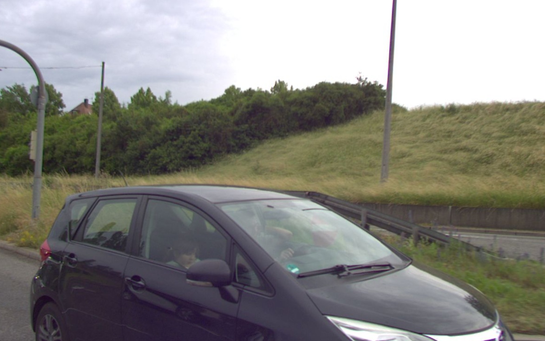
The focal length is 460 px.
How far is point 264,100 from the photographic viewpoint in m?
39.8

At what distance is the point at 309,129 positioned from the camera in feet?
132

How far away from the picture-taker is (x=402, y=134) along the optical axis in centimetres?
3274

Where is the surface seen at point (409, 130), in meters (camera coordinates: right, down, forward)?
(9.55, -2.74, 33.35)

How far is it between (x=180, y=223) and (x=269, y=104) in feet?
116

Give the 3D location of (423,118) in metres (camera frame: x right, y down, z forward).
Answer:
(11.20, -3.74, 35.62)

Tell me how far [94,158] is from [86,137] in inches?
204

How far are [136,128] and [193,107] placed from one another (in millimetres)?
7503

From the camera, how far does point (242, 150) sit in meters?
39.4

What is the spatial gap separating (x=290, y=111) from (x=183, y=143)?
9655 mm

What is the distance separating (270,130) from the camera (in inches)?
1607

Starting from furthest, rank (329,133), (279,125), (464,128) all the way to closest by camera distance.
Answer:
(279,125), (329,133), (464,128)

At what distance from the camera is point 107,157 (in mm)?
42188

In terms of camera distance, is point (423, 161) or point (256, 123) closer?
point (423, 161)

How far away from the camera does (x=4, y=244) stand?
11.9m

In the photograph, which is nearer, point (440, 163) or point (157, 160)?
point (440, 163)

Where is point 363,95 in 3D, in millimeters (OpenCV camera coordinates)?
(7955, -6406, 41792)

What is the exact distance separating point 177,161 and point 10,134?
3155 centimetres

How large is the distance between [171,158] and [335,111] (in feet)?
46.8

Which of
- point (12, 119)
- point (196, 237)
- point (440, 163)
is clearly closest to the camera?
point (196, 237)

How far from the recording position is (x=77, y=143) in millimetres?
46546

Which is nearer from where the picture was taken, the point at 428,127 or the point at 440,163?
the point at 440,163

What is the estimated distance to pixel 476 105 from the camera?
36.4m
